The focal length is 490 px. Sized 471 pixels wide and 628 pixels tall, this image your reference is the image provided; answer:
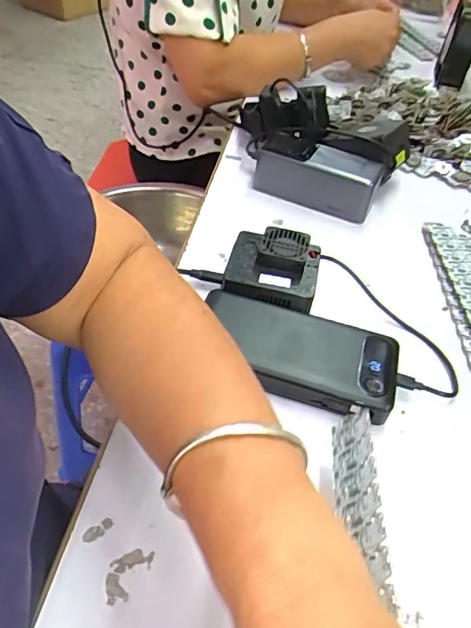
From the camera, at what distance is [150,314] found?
0.799ft

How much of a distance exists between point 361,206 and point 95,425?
2.954 ft

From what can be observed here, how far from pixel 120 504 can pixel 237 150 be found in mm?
447

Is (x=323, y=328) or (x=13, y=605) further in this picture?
(x=323, y=328)

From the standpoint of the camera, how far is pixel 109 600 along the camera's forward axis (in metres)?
0.266

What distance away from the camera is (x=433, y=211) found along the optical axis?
0.574 meters

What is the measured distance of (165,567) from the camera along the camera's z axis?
28.0 centimetres

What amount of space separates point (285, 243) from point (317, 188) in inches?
5.59

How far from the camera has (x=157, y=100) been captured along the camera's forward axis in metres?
0.835

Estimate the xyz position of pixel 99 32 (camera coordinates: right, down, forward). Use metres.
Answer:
(-0.647, -1.335, 2.336)

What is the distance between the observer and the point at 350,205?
53.6 centimetres

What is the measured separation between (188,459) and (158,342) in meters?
0.061

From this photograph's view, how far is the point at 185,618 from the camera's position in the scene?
0.858 feet

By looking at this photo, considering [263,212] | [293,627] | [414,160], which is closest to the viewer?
[293,627]

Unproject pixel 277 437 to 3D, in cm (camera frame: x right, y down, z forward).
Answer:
(1.8, 5.3, 21.0)

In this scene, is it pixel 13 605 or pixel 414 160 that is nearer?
pixel 13 605

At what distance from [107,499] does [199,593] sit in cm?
7.7

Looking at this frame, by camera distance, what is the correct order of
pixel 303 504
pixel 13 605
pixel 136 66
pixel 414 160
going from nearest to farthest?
pixel 303 504, pixel 13 605, pixel 414 160, pixel 136 66

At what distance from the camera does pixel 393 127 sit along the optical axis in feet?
1.837

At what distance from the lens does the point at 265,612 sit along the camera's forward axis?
15.7 centimetres

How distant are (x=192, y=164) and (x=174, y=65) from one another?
18.8 centimetres

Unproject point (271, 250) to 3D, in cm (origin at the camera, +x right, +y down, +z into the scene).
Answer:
(3.0, -5.4, 41.4)

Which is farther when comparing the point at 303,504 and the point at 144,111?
the point at 144,111
